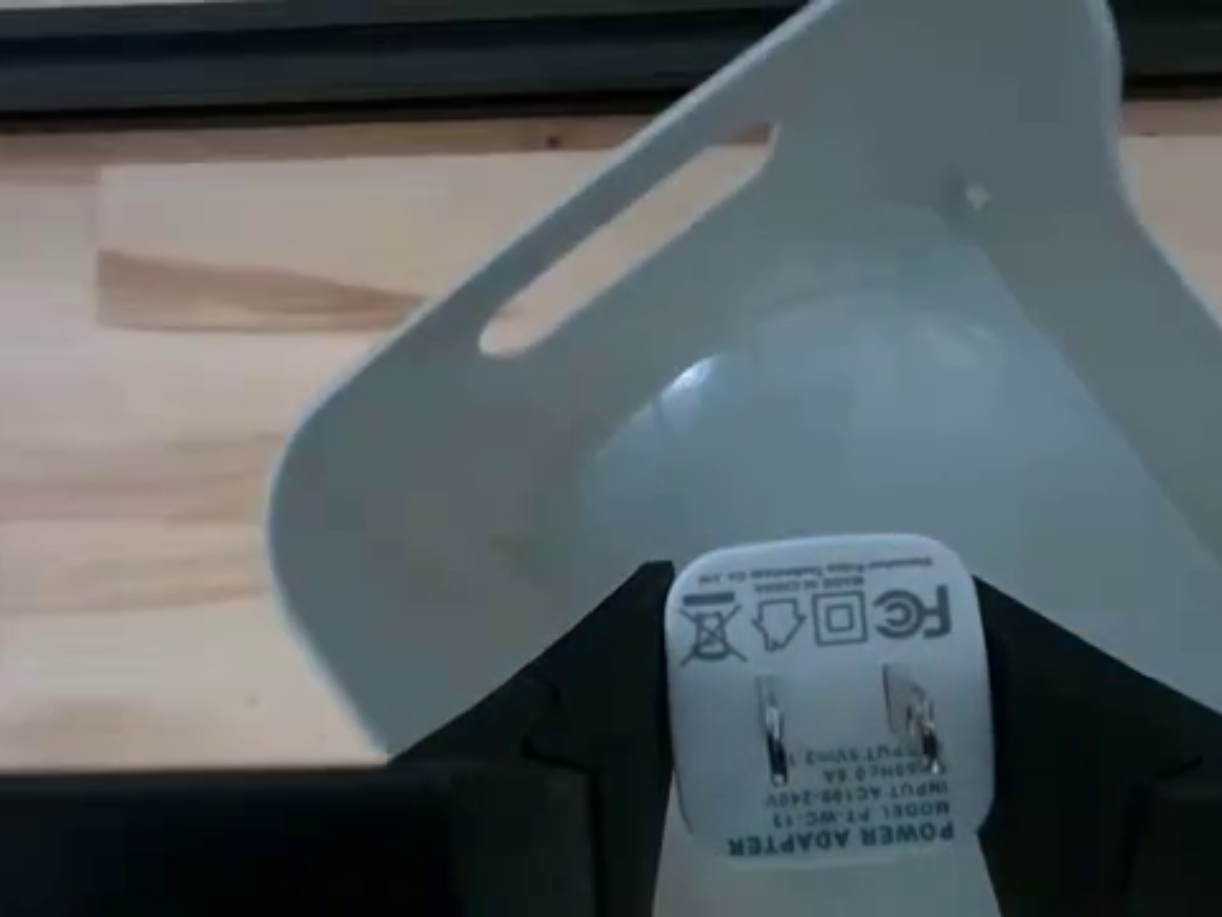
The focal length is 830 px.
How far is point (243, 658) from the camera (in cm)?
20.1
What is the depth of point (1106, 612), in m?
0.184
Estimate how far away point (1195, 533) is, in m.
0.182
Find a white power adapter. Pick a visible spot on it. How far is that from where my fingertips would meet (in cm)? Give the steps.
Where the fingertips would meet: pixel (813, 606), depth ~ 10.9 cm
White power adapter: pixel (815, 668), depth ~ 8.1 cm
Ahead = object depth - fingertip depth = 8.1 - 10.9 = -2.8 cm
Right of the fingertips ~ -0.2 cm
Down from the fingertips ~ 0.1 cm
Distance = sqrt(ahead**2 + right**2 + down**2) = sqrt((-2.8)**2 + (-0.2)**2 + 0.1**2) = 2.8 cm
